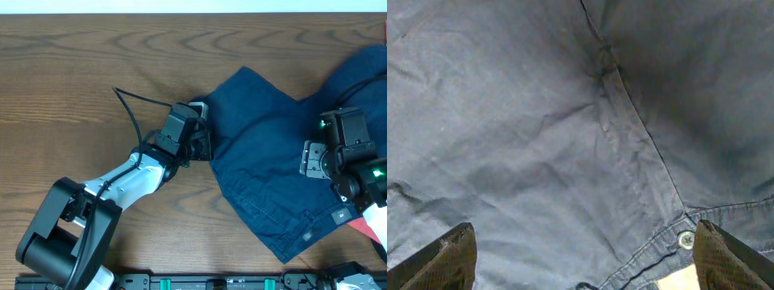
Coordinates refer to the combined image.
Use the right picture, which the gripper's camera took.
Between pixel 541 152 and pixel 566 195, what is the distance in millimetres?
44

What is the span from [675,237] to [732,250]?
0.684 ft

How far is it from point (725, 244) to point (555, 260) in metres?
0.213

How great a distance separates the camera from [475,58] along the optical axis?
10.43 inches

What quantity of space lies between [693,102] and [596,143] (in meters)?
0.092

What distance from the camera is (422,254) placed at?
7.2 cm

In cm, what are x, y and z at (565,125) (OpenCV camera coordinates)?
(-1.3, -1.7, 26.7)

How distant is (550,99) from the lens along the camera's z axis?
0.876 ft

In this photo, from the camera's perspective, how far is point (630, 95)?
264 mm

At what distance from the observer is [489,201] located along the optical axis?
26.4 centimetres

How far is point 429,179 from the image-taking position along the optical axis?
262 millimetres

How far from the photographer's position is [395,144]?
0.261 m

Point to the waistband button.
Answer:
(687,241)

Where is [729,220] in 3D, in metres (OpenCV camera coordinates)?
(0.130, 0.066, 0.263)

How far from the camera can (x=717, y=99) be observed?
0.854 ft
